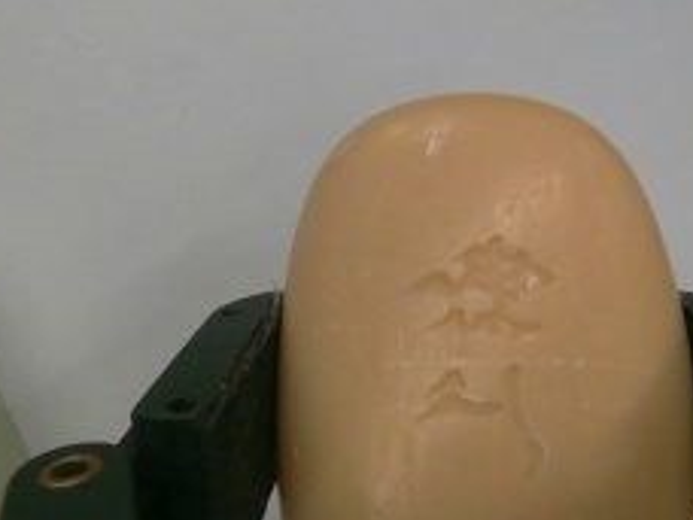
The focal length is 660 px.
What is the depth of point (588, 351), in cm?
7.5
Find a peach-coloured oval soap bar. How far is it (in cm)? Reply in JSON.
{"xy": [490, 430], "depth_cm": 7.1}
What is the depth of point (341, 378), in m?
0.075
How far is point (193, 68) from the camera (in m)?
0.232
